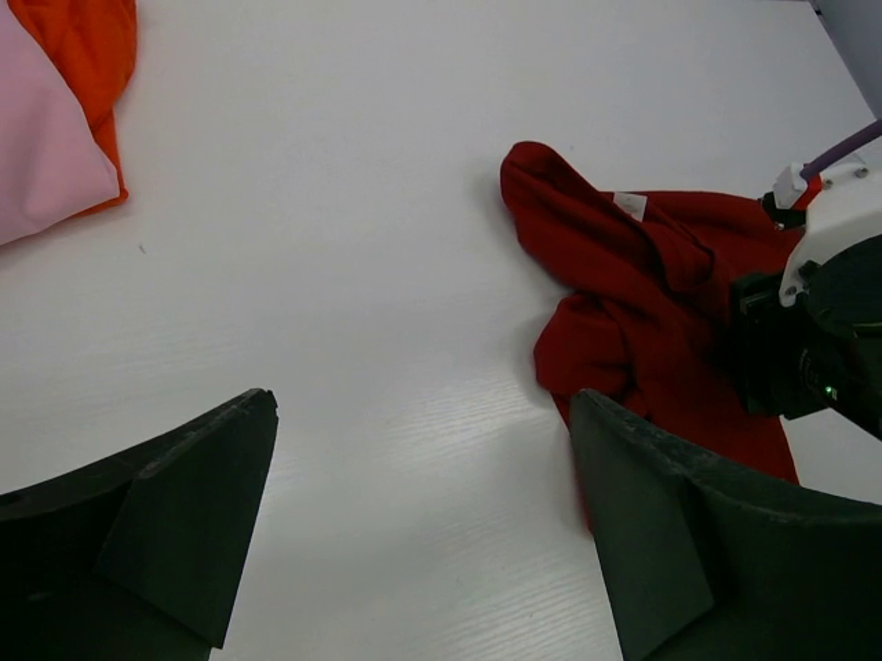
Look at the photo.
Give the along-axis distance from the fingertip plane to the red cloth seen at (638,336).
16.5 centimeters
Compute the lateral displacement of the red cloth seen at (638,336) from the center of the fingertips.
right by 14.7 centimeters
